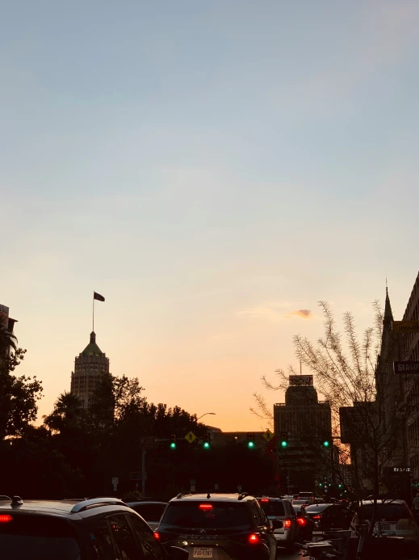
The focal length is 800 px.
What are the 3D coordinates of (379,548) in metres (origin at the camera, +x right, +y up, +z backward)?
(1.99, -3.15, -9.42)

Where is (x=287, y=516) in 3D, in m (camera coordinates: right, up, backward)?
(2.29, -6.92, -23.44)

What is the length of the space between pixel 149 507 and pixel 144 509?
0.22 metres

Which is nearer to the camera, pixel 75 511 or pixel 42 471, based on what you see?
pixel 75 511

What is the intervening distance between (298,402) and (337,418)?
89cm

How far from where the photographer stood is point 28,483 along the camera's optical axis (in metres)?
46.9

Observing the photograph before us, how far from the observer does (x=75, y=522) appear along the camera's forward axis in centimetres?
560

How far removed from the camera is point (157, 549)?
7212 mm

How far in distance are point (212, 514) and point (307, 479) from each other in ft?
35.9

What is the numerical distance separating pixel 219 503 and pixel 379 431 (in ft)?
18.2

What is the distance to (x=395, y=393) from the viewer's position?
17.4 meters

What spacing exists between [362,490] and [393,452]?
1229 millimetres

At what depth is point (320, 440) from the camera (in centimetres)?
1658

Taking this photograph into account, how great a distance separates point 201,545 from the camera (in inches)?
455

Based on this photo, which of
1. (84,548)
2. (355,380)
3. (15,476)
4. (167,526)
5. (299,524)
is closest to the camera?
(84,548)

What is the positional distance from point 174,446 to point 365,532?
3780cm

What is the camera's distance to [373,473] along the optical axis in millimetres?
16463

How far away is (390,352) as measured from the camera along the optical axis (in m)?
17.4

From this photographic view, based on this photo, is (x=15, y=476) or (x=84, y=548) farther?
(x=15, y=476)

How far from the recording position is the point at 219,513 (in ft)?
38.8

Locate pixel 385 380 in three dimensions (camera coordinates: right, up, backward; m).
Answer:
(3.64, -2.07, -16.60)

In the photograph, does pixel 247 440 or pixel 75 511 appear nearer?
pixel 75 511

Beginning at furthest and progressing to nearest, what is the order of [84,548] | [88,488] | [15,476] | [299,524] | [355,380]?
[88,488] > [15,476] > [299,524] > [355,380] > [84,548]
